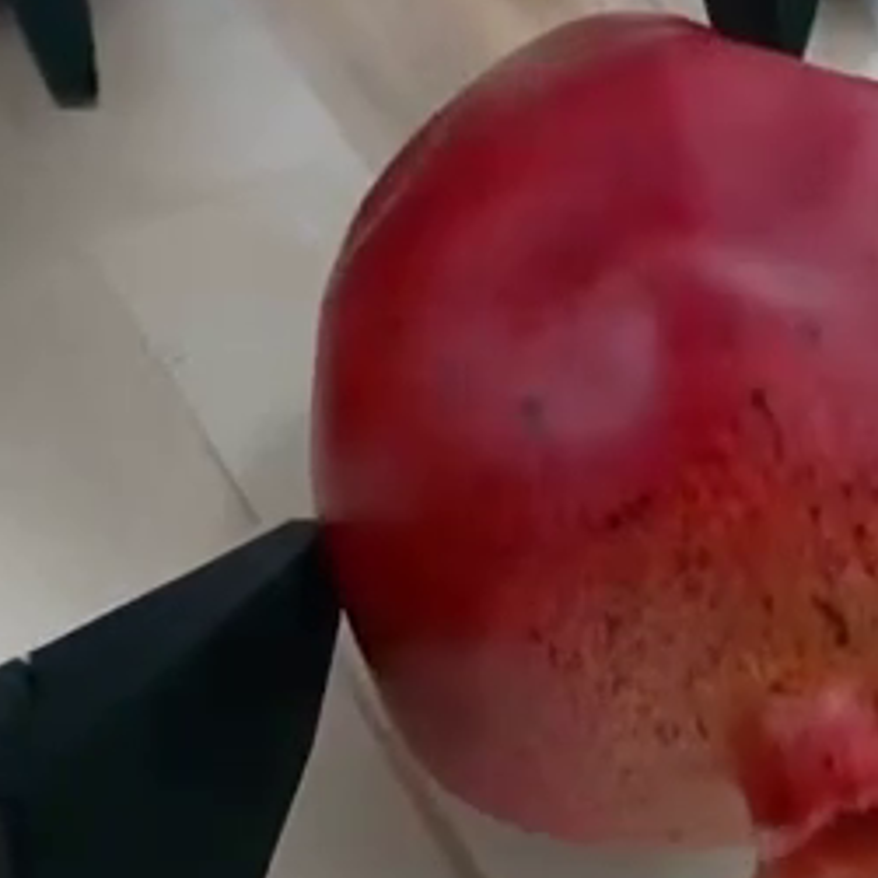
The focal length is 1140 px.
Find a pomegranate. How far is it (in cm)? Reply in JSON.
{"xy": [708, 425], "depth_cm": 7.9}
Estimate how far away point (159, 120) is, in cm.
17.0
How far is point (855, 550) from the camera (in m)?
0.081
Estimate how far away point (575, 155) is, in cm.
8.7
